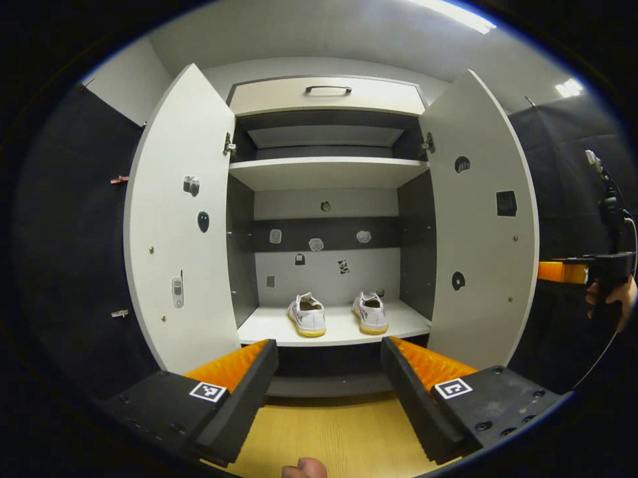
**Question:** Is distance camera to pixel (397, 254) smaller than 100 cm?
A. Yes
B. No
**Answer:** A. Yes

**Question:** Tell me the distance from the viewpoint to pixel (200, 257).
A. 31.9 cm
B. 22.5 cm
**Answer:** A. 31.9 cm

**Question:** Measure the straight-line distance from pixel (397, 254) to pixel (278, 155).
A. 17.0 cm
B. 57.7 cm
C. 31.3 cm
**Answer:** B. 57.7 cm

